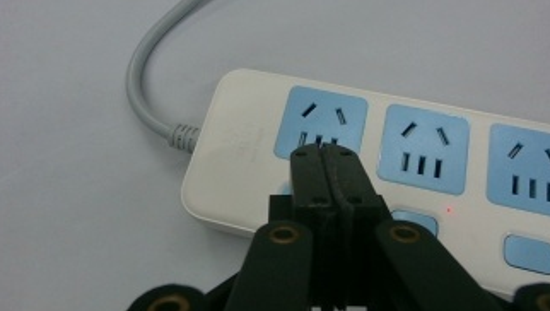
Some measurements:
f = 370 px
1. Estimate the distance between the camera and point (17, 243). In centimeters, please.
17.9
2. What is the Euclidean distance between point (321, 86) and point (376, 216) in centimeters?
9.2
3. Relative to point (403, 229), how far back does the power strip at (407, 175) sit in centimeters?
6.9
4. Estimate the depth separation of point (513, 58) relative to point (330, 154). In centimeters, please.
7.7
5. Point (226, 231) or point (376, 216), farther from camera?
point (226, 231)
6. Please give distance of the power strip at (407, 175) from point (403, 229). In centimeters, please.
7.4
7. How far is point (330, 154) located from point (513, 58) in centimeters?
14.4
